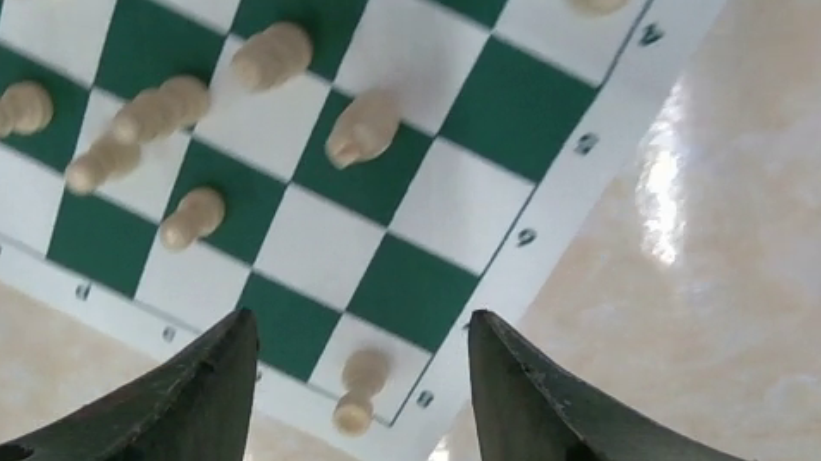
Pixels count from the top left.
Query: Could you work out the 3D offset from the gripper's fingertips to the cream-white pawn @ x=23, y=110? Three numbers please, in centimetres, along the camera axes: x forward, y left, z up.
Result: (7.4, 11.5, 6.1)
